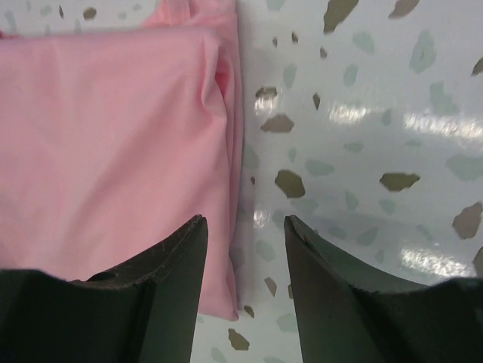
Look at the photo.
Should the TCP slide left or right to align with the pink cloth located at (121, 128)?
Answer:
Left, I think.
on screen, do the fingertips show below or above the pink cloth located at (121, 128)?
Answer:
In the photo, the fingertips are below the pink cloth located at (121, 128).
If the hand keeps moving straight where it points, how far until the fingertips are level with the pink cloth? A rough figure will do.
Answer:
7 cm more.
